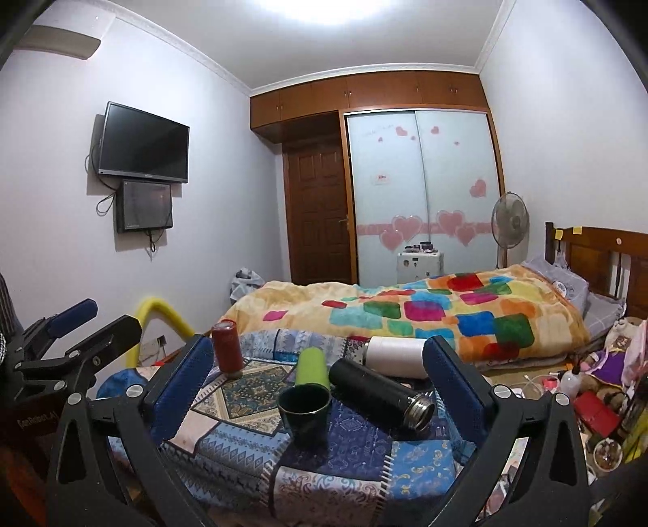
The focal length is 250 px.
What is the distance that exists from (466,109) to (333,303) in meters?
2.310

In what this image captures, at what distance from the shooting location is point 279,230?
10.333ft

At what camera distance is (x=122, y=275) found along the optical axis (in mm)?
1084

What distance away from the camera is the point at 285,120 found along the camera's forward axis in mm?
2280

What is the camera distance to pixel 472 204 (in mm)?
1928

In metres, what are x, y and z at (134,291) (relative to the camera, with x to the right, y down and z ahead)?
(-1.054, 0.130, 1.163)

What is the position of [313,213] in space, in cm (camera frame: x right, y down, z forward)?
(-4.5, -67.4, 301.7)

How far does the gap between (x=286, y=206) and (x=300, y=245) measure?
534 millimetres

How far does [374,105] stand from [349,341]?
224.7 cm

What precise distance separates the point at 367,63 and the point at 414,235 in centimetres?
183.1

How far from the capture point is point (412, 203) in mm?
2118

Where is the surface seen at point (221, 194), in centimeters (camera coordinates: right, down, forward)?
(-82.8, -64.6, 199.6)

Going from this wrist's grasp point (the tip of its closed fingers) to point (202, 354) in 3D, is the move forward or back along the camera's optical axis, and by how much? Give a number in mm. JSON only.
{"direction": "back", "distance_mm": 26}

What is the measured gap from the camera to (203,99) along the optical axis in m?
1.609

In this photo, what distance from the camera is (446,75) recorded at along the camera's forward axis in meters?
1.708

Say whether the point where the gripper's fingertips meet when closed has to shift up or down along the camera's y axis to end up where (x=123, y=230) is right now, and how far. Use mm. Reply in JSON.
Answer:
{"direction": "up", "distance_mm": 242}

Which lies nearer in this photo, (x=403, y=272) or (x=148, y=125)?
(x=148, y=125)

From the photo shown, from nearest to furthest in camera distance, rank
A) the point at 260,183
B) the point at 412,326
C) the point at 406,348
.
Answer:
the point at 406,348 < the point at 412,326 < the point at 260,183

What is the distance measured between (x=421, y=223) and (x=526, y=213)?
0.988m

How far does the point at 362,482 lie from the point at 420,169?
234.0 cm

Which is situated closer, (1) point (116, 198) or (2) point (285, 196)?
(1) point (116, 198)

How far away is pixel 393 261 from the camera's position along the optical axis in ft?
7.418

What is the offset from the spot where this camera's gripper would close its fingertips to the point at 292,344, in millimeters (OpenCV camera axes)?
(-78, 199, 629)

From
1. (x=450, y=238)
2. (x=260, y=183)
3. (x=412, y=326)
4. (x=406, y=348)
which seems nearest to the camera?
(x=406, y=348)

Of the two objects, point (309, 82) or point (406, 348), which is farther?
point (309, 82)

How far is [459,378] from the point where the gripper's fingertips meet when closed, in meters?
0.074

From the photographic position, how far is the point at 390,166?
2.121 metres
